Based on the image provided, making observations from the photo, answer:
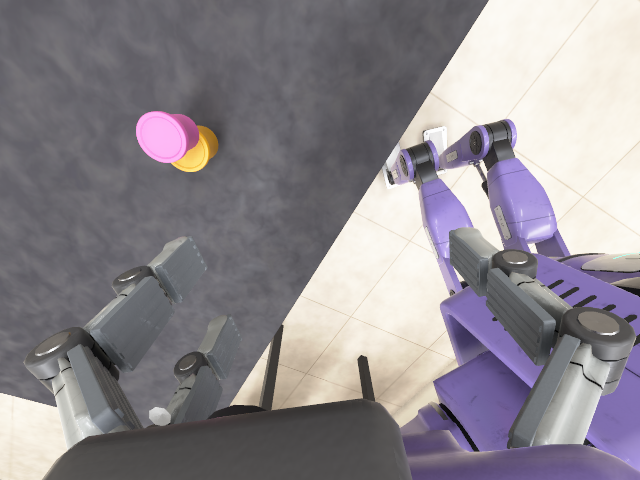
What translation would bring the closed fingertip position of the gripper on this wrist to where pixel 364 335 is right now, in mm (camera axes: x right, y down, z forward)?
(281, 598, 1633)

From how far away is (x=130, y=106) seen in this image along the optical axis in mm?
443

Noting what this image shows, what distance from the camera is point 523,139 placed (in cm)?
123.4

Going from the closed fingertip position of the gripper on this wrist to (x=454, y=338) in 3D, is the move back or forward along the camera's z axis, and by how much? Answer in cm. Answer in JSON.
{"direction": "forward", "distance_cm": 15.4}

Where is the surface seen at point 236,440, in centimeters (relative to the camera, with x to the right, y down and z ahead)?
(-0.7, 1.6, 2.2)

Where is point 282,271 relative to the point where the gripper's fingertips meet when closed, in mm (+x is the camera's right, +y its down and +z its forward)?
(-85, 51, 439)

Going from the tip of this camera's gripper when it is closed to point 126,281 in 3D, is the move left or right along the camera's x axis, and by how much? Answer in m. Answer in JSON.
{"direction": "left", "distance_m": 0.082}

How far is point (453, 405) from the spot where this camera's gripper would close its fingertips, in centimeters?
18.6

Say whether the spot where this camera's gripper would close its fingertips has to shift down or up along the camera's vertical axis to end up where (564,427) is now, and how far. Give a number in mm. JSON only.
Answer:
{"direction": "down", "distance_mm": 26}

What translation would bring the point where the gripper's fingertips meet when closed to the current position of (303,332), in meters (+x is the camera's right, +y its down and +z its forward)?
(-0.110, 0.573, 1.617)

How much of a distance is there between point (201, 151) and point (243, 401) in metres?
2.198

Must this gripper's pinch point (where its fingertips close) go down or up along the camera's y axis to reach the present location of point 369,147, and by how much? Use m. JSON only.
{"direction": "up", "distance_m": 0.175}

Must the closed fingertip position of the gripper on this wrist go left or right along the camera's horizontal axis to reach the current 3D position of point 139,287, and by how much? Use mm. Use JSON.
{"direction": "left", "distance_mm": 73}

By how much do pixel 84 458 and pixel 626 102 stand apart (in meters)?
1.838

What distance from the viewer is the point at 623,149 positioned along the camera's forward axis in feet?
4.124

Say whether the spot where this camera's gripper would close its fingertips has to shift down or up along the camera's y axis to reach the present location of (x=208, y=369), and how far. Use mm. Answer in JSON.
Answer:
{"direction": "down", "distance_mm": 46}

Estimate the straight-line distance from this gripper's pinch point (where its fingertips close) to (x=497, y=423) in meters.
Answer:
0.193

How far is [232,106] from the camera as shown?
17.50 inches

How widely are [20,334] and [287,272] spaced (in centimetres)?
67.9

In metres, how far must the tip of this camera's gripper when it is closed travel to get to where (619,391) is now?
0.191
